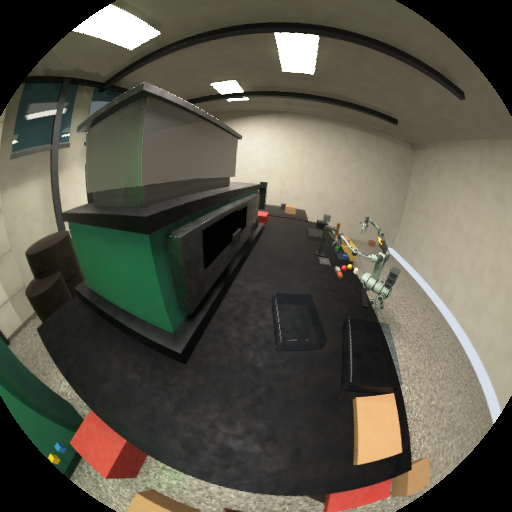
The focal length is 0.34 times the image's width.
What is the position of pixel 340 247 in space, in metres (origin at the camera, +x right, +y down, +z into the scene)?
(1.327, -0.133, 2.539)

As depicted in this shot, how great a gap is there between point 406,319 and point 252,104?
270.15 inches

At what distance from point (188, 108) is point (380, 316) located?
3.440m

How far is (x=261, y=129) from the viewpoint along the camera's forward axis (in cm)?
490.8

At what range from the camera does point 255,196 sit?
1970mm

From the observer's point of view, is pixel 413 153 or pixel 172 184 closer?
pixel 172 184

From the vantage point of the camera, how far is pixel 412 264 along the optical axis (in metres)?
4.134

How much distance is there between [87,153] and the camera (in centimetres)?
54.7

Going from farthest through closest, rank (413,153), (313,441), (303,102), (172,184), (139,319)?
1. (413,153)
2. (303,102)
3. (139,319)
4. (172,184)
5. (313,441)

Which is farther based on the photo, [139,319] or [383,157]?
[383,157]

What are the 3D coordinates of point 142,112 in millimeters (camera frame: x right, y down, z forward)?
(-457, -577, 430)

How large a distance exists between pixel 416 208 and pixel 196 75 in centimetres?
736.8

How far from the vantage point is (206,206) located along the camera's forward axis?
96.5cm

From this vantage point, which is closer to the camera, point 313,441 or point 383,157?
point 313,441

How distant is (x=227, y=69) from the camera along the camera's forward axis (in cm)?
211.1

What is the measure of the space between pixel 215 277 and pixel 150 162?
82.7 cm

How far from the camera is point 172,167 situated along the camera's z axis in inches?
28.54

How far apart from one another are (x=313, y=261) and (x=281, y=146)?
4.765 m

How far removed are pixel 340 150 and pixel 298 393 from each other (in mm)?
6346

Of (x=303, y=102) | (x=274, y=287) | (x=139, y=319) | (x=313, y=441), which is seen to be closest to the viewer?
(x=313, y=441)

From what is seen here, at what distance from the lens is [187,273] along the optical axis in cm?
79.4

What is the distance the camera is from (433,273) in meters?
3.064

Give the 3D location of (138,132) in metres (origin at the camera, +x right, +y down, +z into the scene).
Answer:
(-0.475, -0.499, 0.471)
